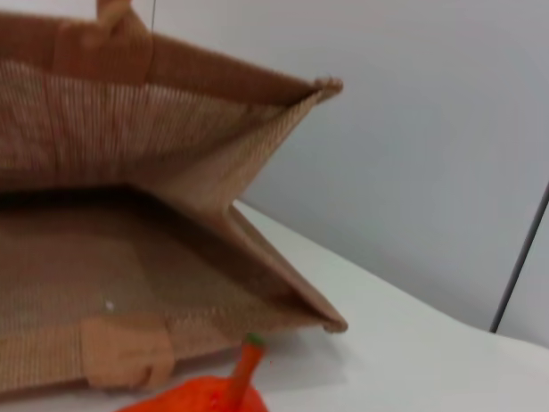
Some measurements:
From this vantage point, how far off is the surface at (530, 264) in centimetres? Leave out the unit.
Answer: 37.1
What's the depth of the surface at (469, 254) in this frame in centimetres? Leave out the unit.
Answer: 40.3
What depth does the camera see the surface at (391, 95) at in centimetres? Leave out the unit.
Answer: 43.9
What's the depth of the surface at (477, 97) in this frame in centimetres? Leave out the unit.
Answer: 38.8
